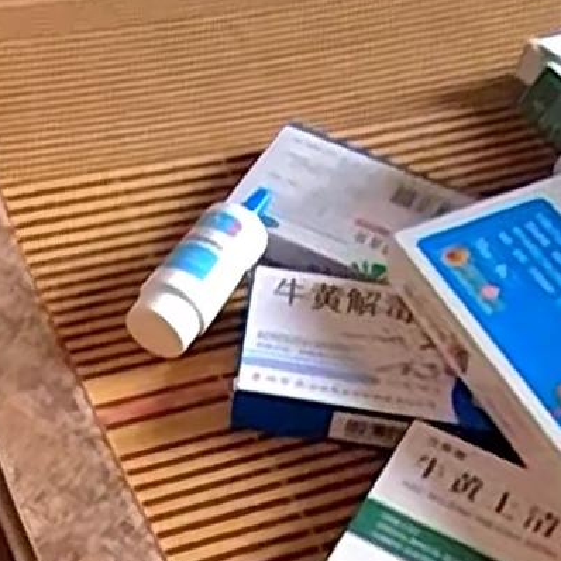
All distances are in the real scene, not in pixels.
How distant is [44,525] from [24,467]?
0.097 feet

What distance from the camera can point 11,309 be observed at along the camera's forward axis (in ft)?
1.54

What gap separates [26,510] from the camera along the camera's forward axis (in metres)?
0.40

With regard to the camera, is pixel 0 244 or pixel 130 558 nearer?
pixel 130 558

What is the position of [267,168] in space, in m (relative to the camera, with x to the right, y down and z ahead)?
(-0.007, -0.055, 0.541)

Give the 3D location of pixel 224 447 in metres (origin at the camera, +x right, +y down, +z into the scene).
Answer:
(-0.022, 0.068, 0.433)

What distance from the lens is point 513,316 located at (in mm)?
431

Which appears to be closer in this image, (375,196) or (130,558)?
(130,558)

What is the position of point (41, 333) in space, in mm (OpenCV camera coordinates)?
(-104, 23, 460)

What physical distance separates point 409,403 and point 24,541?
0.534 feet

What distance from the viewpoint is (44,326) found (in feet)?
1.52

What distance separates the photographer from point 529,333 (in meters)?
0.44

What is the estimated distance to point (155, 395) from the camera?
452 mm

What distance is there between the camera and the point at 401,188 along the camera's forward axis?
536 millimetres

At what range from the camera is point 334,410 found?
0.43 meters

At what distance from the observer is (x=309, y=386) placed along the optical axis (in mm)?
433

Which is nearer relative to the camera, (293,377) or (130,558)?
(130,558)

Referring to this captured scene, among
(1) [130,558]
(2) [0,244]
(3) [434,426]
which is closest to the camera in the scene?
(1) [130,558]

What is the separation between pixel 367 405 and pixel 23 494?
0.14 meters

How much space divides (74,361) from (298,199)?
14.0cm

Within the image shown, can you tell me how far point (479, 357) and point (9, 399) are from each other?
0.19m

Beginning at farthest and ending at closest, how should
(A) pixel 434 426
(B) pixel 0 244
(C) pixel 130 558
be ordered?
(B) pixel 0 244 → (A) pixel 434 426 → (C) pixel 130 558

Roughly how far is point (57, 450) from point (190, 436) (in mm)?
55
